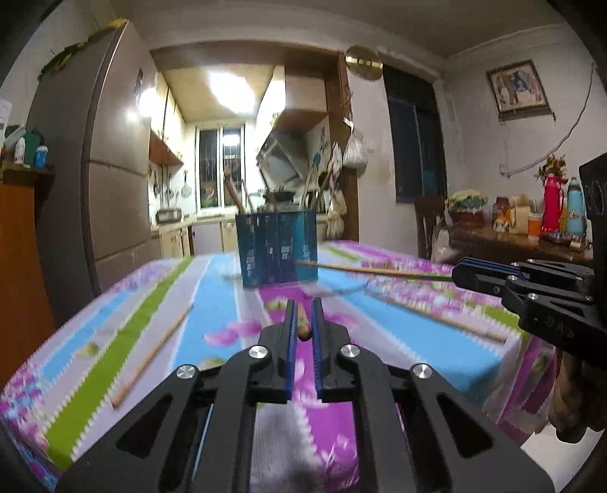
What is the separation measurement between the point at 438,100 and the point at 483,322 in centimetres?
258.3

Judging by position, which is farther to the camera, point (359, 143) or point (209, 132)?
point (209, 132)

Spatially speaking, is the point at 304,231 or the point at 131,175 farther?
the point at 131,175

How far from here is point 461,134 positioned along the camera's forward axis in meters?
1.767

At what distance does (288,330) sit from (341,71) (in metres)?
1.869

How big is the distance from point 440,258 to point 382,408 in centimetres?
191.0

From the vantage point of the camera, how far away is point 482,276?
122mm

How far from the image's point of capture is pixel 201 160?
3.142 m

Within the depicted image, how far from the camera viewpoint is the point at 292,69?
1.482 m

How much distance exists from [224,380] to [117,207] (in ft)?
3.246

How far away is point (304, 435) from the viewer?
4.52 inches

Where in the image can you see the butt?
[304,333]

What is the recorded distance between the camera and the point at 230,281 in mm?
454

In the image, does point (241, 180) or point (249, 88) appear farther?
point (241, 180)

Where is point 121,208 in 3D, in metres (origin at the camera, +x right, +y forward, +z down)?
(-0.756, 0.736, -0.178)

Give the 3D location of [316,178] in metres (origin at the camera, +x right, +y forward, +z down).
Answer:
(0.117, 2.144, -0.691)

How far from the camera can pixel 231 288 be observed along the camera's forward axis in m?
0.415

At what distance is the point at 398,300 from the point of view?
1.041 ft
